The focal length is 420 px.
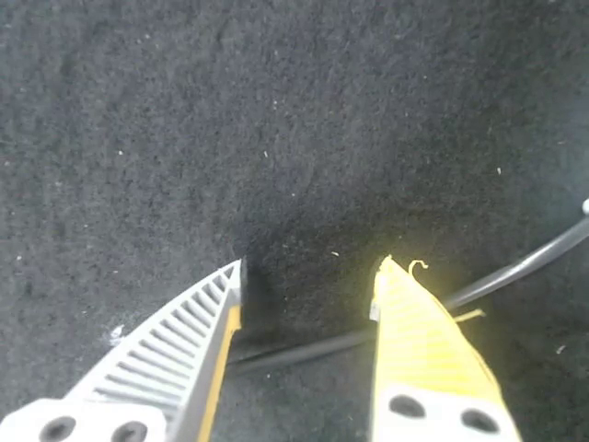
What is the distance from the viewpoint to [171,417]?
0.073 meters

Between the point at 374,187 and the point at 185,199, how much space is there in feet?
0.180

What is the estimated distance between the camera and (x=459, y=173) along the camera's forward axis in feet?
0.398

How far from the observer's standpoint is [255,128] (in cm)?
11.8

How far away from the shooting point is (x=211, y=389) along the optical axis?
3.57 inches

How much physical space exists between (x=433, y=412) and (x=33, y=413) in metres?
0.066

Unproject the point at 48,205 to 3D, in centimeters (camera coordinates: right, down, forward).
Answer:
(-6.8, -0.3, 12.1)

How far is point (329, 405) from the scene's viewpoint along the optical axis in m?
0.132

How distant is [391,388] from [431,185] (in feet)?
0.215

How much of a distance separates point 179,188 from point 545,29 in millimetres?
111

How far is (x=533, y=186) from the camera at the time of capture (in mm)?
122

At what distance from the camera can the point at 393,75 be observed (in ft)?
0.383

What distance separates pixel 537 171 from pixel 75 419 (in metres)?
0.128

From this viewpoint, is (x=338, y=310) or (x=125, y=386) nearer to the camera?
(x=125, y=386)

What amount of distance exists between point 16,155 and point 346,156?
94mm

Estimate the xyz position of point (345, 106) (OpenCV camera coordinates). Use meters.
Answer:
(0.017, -0.031, 0.118)

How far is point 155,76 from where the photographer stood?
116 mm

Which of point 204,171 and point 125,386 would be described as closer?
point 125,386

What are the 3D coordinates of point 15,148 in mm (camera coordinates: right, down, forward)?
(-76, -19, 119)

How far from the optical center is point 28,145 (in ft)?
0.389

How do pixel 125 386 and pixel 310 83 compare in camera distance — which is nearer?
pixel 125 386
